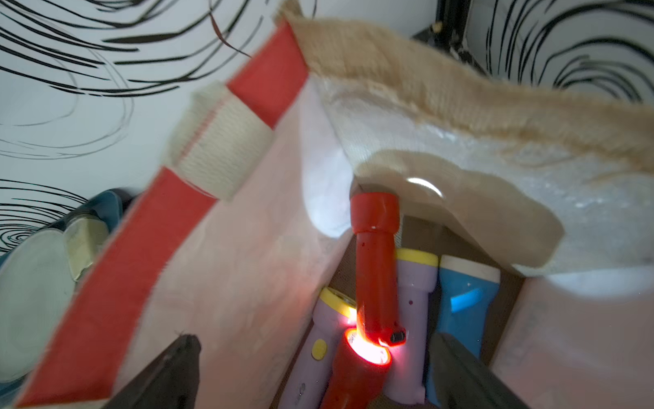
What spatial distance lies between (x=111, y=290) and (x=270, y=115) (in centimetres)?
9.6

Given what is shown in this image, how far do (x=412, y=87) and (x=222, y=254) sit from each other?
0.418ft

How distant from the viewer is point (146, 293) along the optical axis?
0.413ft

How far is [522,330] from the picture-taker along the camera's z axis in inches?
8.63

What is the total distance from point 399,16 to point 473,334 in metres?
0.350

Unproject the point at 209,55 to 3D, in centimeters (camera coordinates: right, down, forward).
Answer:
(-14.0, -16.5, 31.1)

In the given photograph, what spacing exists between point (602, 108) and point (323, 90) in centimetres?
9.8

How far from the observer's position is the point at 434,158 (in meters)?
0.144

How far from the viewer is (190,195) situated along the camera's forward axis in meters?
0.118

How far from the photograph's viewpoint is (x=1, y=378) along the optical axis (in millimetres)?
377

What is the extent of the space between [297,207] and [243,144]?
8.4 centimetres

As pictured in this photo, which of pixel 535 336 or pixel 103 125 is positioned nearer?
pixel 535 336

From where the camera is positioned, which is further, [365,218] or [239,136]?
[365,218]

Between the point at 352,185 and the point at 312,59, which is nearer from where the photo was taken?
the point at 312,59

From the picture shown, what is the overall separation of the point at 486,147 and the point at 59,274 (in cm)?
57.8

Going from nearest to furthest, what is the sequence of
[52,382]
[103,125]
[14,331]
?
[52,382] < [103,125] < [14,331]

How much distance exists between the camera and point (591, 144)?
0.082m

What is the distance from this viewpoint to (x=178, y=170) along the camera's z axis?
109 millimetres

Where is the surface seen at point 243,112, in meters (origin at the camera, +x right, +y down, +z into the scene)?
(-0.036, -0.036, 0.113)

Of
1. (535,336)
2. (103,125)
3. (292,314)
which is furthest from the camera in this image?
(103,125)

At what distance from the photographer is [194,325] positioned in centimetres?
15.7

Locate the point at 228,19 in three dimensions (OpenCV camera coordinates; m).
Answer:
(-0.108, -0.188, 0.285)

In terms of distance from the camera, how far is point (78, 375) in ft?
0.355
